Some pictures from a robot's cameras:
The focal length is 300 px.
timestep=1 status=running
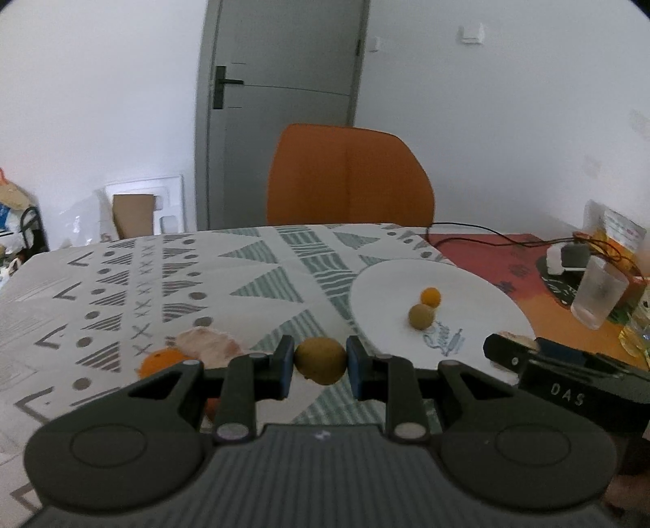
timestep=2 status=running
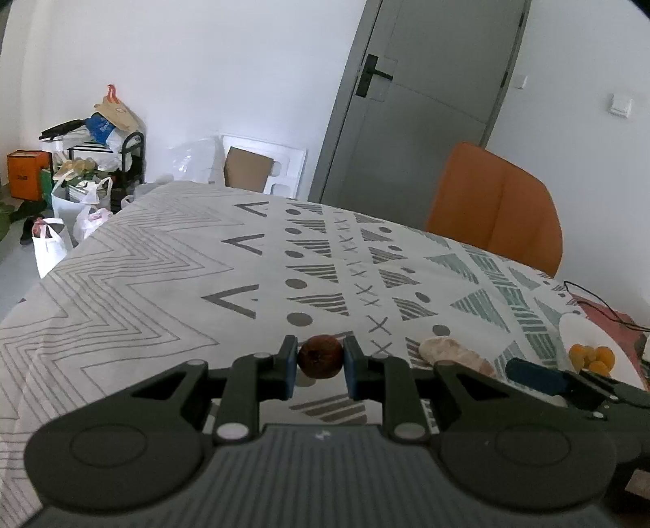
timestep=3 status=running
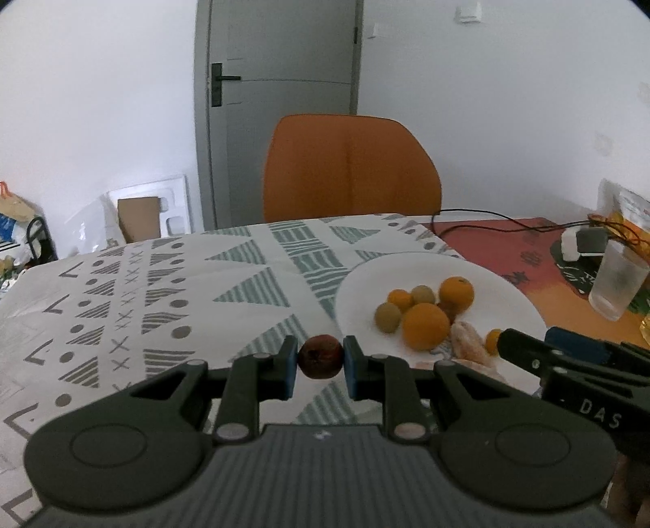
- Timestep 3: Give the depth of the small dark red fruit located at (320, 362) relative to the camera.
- 13.1 cm
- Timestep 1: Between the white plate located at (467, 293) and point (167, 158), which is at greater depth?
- point (167, 158)
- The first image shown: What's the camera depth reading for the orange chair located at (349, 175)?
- 78.8 cm
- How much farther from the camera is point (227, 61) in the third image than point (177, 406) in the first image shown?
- 113.2 cm
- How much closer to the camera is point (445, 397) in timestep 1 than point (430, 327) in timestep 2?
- 17.0 cm
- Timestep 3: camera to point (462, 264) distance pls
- 32.0 cm
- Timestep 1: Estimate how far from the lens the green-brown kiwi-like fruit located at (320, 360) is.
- 13.0 cm
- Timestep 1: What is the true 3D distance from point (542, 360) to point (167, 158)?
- 168.7 cm
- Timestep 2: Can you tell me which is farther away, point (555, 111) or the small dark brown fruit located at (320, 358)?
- point (555, 111)
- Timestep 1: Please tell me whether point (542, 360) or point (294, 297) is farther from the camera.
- point (294, 297)
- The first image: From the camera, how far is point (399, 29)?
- 109.6 cm
